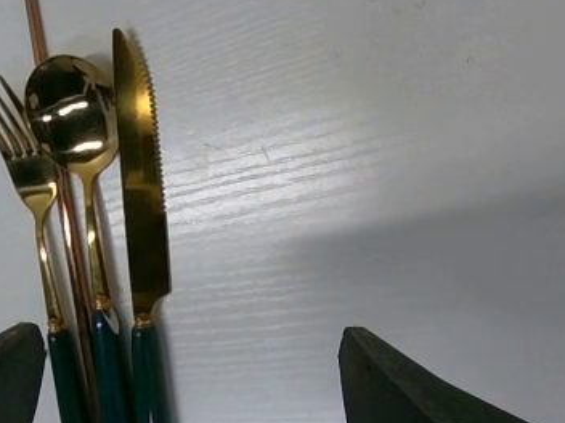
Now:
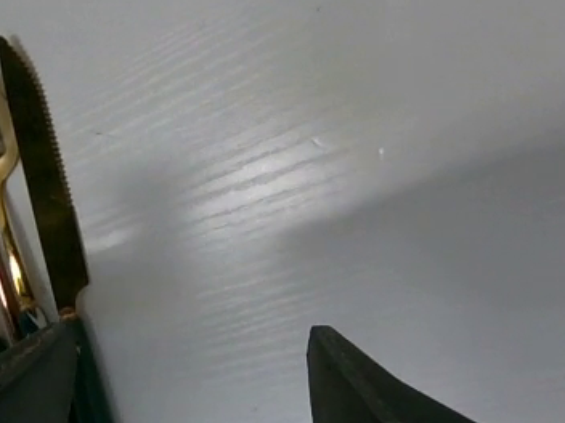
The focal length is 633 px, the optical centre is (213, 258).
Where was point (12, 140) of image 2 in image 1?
[114, 136]
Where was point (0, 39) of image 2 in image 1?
[117, 31]
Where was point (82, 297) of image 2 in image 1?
[160, 305]
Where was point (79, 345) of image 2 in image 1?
[150, 352]
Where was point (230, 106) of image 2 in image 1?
[352, 141]
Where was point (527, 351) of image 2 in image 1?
out of view
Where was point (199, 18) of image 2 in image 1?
[336, 46]
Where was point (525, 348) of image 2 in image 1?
out of view
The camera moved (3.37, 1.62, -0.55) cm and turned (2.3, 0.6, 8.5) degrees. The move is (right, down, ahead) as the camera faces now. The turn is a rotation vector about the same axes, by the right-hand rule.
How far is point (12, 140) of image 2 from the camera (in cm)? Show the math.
In image 1: (114, 136)
Lens distortion: small
Without the rotation = (114, 136) rotated by (-2.3, -0.6, -8.5) degrees = (93, 178)
Disparity in x = 93 - 12 = 81 px
Pixels from centre = 93 - 213 = -120 px
Depth = (focal length · move right - pixels from centre · move ahead) / disparity = (633 · 3.37 - (-120) · (-0.55)) / 81 = (2133.21 - 66) / 81 = 2067.21 / 81 = 25.5 cm
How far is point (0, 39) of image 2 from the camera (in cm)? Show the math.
In image 1: (117, 31)
Lens distortion: small
Without the rotation = (117, 31) rotated by (-2.3, -0.6, -8.5) degrees = (81, 76)
Disparity in x = 81 - 0 = 81 px
Pixels from centre = 81 - 213 = -132 px
Depth = (focal length · move right - pixels from centre · move ahead) / disparity = (633 · 3.37 - (-132) · (-0.55)) / 81 = (2133.21 - 72.6) / 81 = 2060.61 / 81 = 25.4 cm
